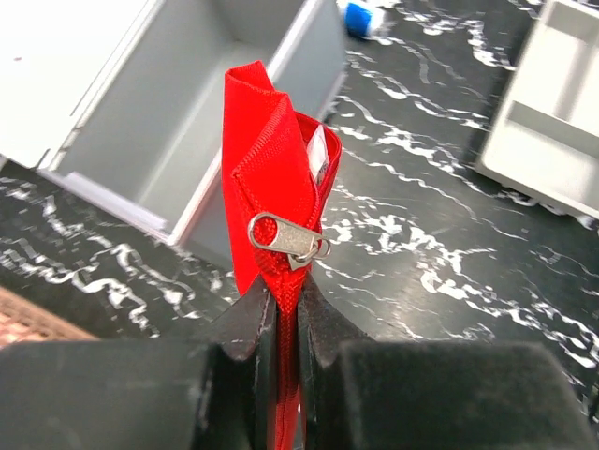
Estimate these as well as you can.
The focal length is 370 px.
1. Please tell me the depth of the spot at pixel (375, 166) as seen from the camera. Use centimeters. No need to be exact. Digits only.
43
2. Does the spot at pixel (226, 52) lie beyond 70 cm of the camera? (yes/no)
No.
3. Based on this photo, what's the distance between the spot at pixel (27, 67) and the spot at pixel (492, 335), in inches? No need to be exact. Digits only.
21
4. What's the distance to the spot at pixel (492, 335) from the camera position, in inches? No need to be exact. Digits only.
16
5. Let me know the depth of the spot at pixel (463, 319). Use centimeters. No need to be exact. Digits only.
40
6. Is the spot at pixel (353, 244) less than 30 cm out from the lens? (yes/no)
No.
